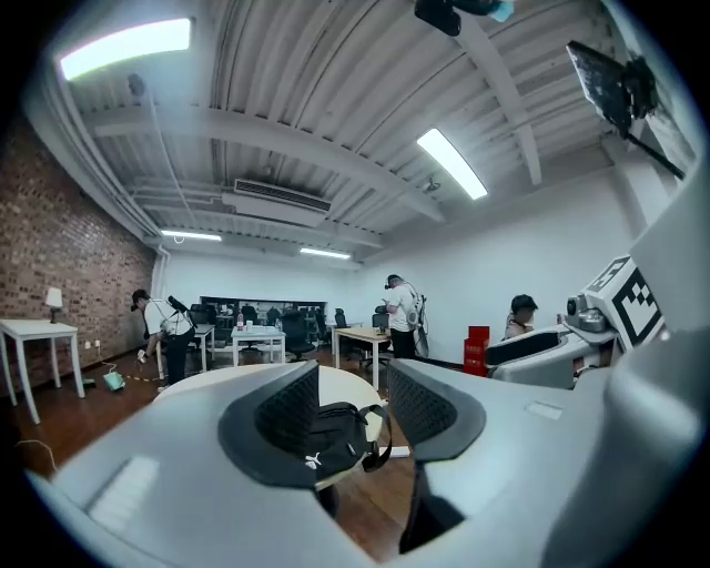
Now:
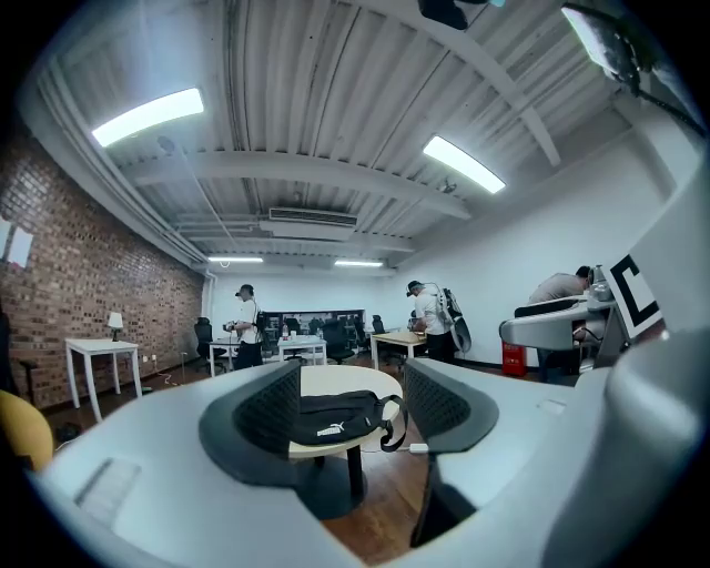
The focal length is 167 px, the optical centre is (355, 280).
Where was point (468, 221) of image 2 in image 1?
[442, 224]
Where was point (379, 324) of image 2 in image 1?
[342, 318]
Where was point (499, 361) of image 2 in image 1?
[461, 361]
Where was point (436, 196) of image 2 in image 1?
[415, 194]
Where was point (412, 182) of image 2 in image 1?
[393, 175]
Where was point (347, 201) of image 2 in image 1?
[323, 183]
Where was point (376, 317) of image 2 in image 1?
[339, 311]
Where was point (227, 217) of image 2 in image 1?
[188, 185]
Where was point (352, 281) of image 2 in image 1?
[316, 271]
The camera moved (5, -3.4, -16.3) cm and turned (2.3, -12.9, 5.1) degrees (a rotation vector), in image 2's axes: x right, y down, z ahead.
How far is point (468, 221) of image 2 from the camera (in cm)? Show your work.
In image 1: (442, 224)
Lens distortion: too large to triangulate
Depth by eye ~ 272.6 cm
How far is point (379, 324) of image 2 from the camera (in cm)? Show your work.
In image 1: (342, 318)
Lens distortion: small
With the camera's turn undone = (342, 318) rotated by (-2.3, 12.9, -5.1) degrees = (384, 325)
Shift in x = 384 - 379 = 5 px, too small to triangulate
Depth by eye ~ 407.1 cm
